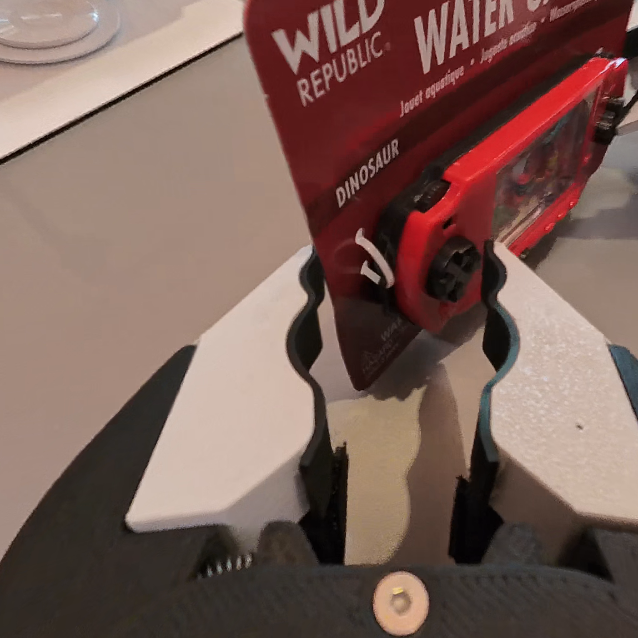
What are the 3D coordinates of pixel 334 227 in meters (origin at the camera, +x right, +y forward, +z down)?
(0.006, 0.120, -0.025)

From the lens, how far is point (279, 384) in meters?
0.086

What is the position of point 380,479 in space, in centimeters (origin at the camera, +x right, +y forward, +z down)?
(2.6, 17.4, 6.1)

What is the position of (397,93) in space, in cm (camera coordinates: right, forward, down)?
(2.2, 11.1, -5.9)

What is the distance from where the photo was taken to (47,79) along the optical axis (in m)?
0.295

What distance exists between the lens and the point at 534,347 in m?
0.084

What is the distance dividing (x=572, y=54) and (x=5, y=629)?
21.7cm

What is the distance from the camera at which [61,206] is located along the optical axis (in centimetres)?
24.9

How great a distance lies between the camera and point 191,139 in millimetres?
271

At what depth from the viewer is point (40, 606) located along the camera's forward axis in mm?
62

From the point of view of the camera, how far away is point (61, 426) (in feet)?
0.638

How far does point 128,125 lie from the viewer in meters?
0.279

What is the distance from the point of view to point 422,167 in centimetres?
13.3
